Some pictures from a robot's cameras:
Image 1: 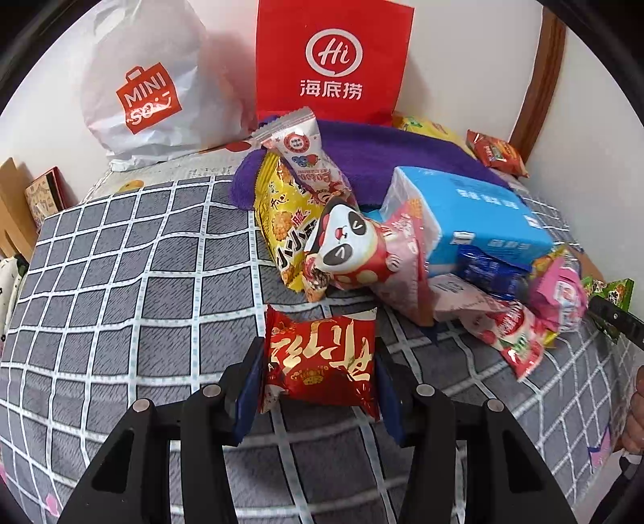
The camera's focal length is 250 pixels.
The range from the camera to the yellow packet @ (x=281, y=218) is fifteen centimetres.
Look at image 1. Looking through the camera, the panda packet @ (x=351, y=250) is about twelve centimetres away.
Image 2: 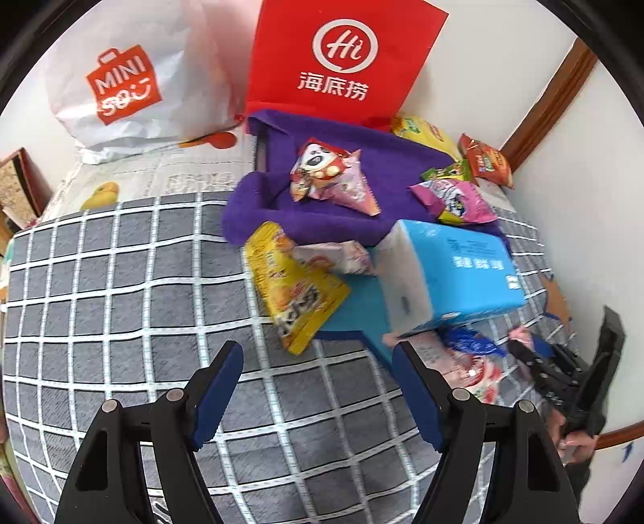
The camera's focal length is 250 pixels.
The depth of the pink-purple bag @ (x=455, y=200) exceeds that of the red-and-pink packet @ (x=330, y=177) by four centimetres.
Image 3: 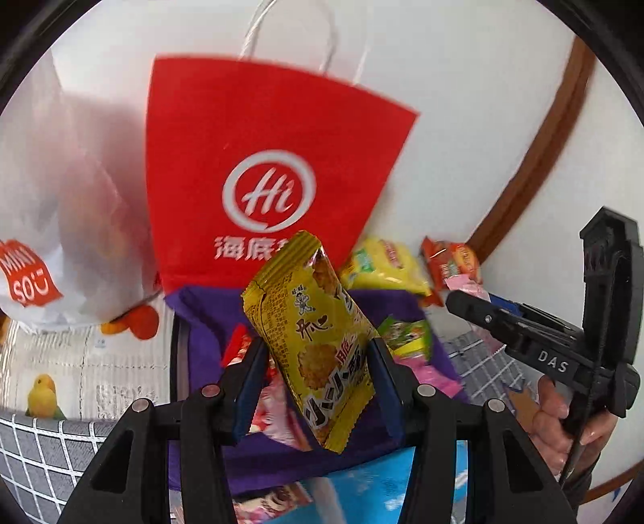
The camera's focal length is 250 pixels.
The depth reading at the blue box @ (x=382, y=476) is fifteen centimetres.
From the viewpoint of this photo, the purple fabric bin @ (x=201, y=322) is twenty-four centimetres away.
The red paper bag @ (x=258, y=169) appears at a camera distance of nineteen centimetres.
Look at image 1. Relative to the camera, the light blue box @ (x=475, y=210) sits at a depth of fifteen centimetres.
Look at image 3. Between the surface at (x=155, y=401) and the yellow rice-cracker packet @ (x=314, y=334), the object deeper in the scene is the surface at (x=155, y=401).
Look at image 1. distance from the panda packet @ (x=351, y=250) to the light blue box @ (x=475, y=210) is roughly eleven centimetres
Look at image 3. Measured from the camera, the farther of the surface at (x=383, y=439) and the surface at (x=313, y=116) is the surface at (x=383, y=439).
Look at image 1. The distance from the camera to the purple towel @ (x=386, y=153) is thirty-three centimetres.
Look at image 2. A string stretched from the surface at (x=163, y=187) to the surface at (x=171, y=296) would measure thirteen centimetres.
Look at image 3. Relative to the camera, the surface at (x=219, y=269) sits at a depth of twenty-six centimetres.
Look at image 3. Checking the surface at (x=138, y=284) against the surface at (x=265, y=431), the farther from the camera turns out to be the surface at (x=138, y=284).
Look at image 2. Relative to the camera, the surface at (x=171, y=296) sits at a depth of seventeen centimetres.
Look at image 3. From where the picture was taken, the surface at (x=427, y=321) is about twenty-nine centimetres away.
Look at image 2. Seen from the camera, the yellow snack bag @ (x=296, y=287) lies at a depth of sixteen centimetres.
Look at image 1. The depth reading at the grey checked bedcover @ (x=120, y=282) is fifteen centimetres.
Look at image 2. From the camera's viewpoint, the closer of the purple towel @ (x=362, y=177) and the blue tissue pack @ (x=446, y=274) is the blue tissue pack.
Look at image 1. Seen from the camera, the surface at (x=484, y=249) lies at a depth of fifteen centimetres.
